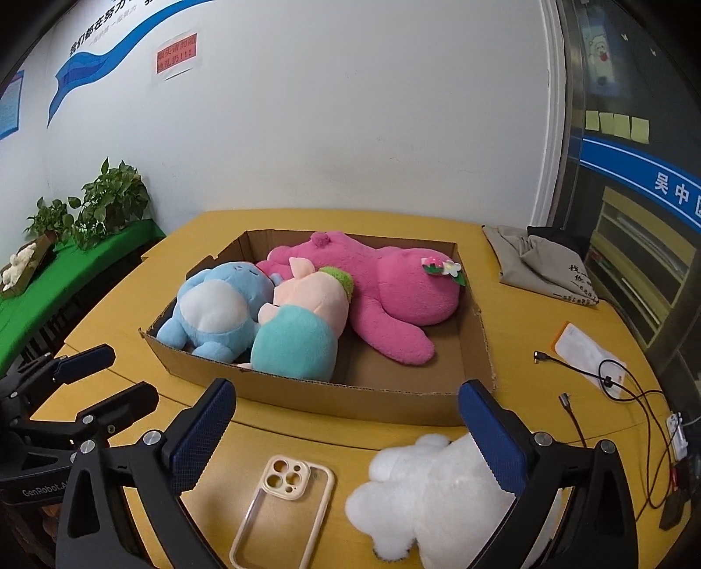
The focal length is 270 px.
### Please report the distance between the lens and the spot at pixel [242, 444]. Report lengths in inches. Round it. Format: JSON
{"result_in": 10}

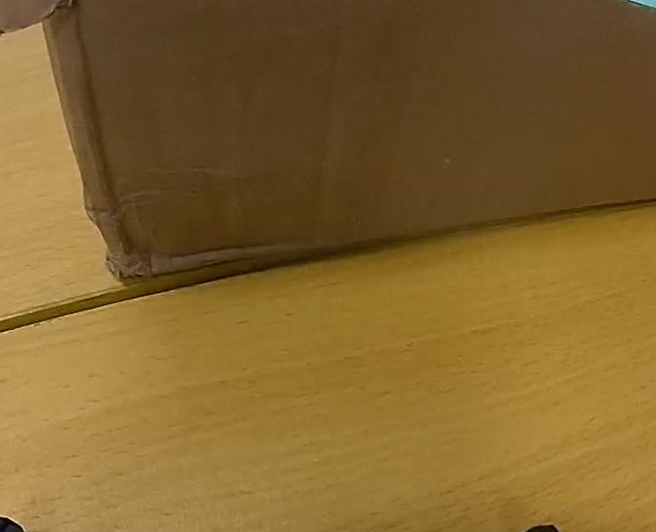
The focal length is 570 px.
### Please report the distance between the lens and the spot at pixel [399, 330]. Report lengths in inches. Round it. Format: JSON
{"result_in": 5}

